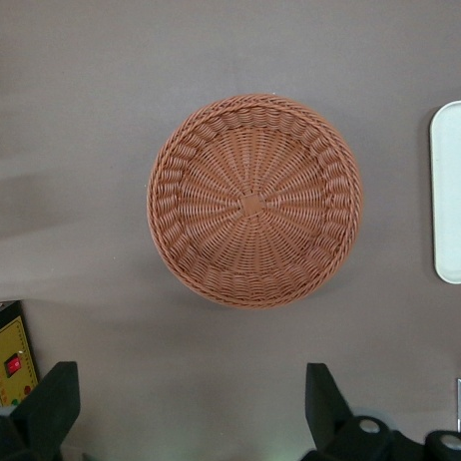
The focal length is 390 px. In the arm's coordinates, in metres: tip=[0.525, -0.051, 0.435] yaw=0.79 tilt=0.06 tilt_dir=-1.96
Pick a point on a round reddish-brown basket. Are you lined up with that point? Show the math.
Round reddish-brown basket: at (255, 184)
Spot straight below the gripper: (230, 226)
Gap right in the image ≈ 0.037 m
Gap up in the image ≈ 0.062 m
Image right, in the arm's axes = (cos(yaw), sin(yaw)) = (cos(0.79), sin(0.79)) = (0.704, 0.710)
Image up, in the arm's axes = (-sin(yaw), cos(yaw)) = (-0.710, 0.704)
Move = gap right × image right + gap up × image up = 0.037 × (0.704, 0.710) + 0.062 × (-0.710, 0.704) = (-0.018, 0.070) m
New position = tip + move = (0.525, -0.051) + (-0.018, 0.070) = (0.507, 0.019) m
Length of the move = √((-0.018)² + 0.070²) = 0.072 m
Lined up (within 0.02 m)? 0.072 ≥ 0.02, so no
